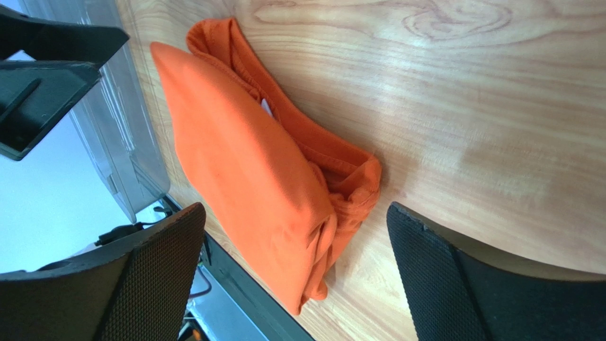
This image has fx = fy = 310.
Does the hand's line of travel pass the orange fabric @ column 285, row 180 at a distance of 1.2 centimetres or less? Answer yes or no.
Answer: No
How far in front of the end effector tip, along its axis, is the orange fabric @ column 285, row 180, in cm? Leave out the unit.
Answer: 3.2
